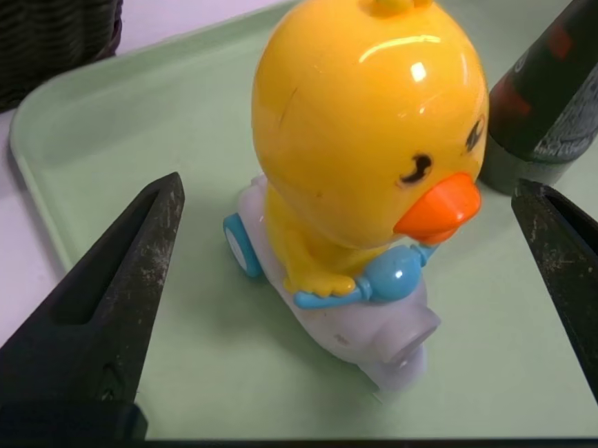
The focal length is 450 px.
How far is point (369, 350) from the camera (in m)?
0.132
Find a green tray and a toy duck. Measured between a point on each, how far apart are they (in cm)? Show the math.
Green tray: at (138, 118), depth ≈ 21.4 cm
Toy duck: at (369, 97), depth ≈ 7.9 cm
Offset in the image plane ≈ 9.6 cm
Depth offset = 21.4 − 7.9 = 13.5 cm
Distance = √(offset in the image plane² + depth offset²) = √(9.6² + 13.5²) = 16.6 cm
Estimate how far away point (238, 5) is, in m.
0.274
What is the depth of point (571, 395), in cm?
16.3
